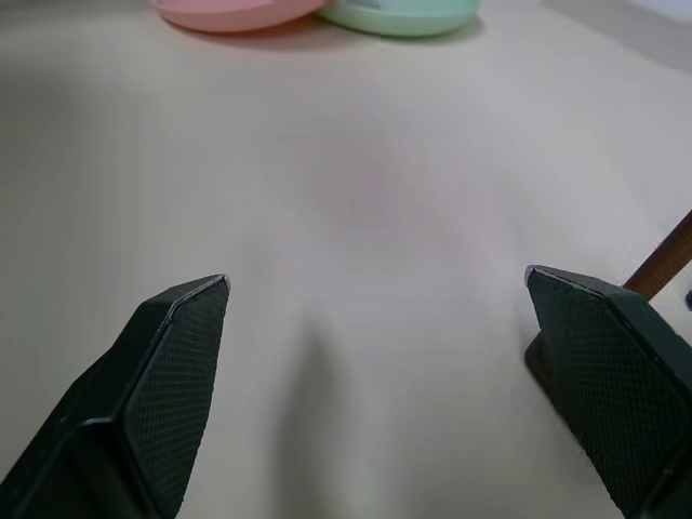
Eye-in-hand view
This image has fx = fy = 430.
Could you estimate how far point (167, 324) is from the camera? ~6.9 centimetres
Figure out whether point (586, 325) or point (319, 497) is nearer the camera. Point (586, 325)
Is point (615, 332) less than 5 centimetres out from the lens? No
How far is point (555, 336) from me, looking through this camera? ~8.9 centimetres
